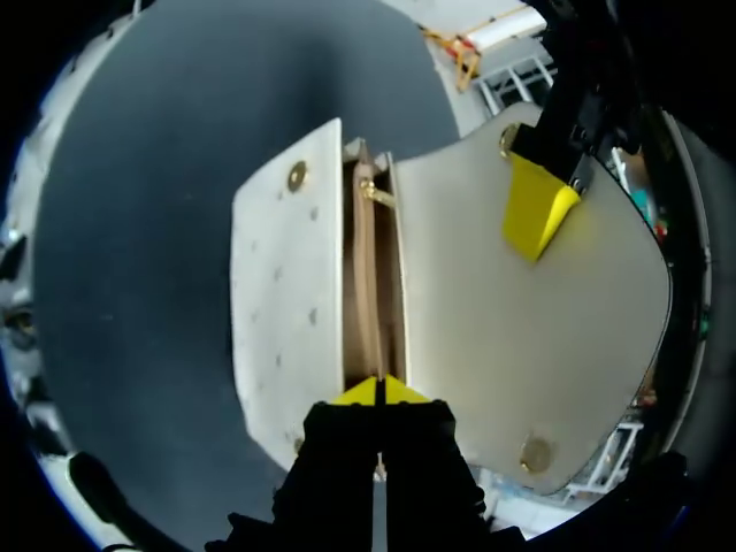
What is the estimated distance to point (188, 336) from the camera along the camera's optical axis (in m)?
0.16

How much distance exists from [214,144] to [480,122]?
2.92 metres

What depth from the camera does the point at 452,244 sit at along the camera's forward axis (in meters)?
0.12

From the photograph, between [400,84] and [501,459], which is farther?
[400,84]

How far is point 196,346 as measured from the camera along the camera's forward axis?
0.16 m

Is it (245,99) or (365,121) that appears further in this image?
(365,121)

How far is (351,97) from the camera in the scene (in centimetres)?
26.8

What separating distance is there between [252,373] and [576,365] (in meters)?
0.20

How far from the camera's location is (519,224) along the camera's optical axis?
0.09m

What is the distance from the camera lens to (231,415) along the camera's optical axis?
0.577 ft

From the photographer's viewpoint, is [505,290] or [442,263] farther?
[442,263]

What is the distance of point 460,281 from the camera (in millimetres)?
120

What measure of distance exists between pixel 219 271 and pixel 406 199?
166 millimetres

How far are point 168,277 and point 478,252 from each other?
23.1 centimetres

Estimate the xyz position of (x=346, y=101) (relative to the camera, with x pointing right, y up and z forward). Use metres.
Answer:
(-0.043, 0.252, 0.264)

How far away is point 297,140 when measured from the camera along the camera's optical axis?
0.740 feet

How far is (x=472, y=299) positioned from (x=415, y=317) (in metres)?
0.04

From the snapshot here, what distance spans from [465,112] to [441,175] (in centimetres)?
266.8

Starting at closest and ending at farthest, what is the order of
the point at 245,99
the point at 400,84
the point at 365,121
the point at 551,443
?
the point at 551,443, the point at 245,99, the point at 365,121, the point at 400,84

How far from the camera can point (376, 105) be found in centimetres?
29.4

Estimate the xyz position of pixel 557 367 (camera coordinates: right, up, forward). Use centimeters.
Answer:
(7.6, -3.5, 7.9)

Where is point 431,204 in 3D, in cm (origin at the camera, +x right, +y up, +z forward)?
(3.0, 4.6, 13.0)

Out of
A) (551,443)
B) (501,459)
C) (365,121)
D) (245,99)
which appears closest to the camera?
(551,443)
